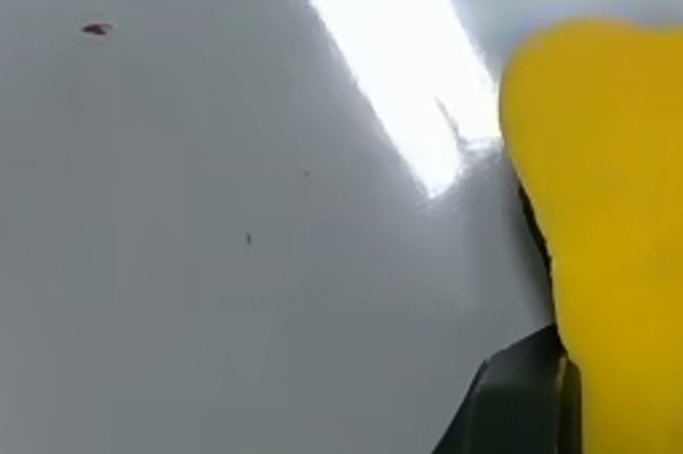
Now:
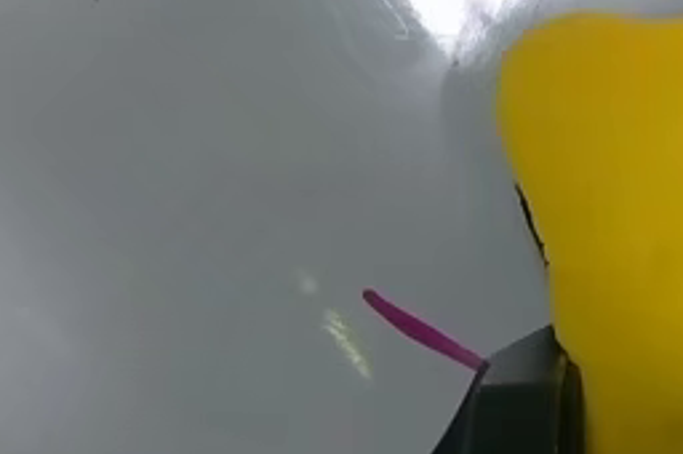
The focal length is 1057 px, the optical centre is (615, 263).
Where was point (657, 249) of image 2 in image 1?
moved
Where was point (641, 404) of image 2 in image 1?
moved
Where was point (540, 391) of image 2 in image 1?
on the gripper
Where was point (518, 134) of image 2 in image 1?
moved
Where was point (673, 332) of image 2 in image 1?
moved
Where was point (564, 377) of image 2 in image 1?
on the gripper
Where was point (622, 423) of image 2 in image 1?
moved
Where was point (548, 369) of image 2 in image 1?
on the gripper
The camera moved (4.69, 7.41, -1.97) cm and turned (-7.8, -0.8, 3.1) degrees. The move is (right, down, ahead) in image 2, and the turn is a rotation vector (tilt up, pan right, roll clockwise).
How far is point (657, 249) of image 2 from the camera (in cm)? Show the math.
Match in image 1: it moved, so can't triangulate
Depth ≈ 8.8 cm
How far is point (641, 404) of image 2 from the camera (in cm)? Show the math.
Match in image 1: it moved, so can't triangulate
Depth ≈ 8.4 cm
